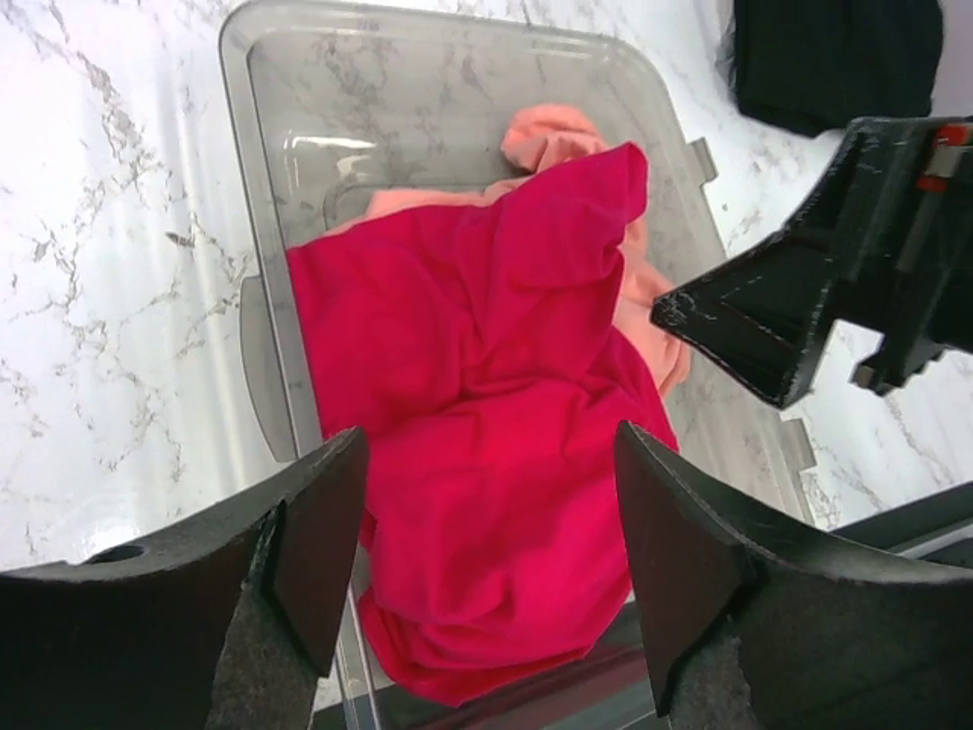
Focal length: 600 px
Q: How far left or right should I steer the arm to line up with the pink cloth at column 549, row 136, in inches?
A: Just about 1.7 in to the right.
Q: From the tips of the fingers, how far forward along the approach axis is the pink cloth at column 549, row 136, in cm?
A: The pink cloth at column 549, row 136: 32.6 cm.
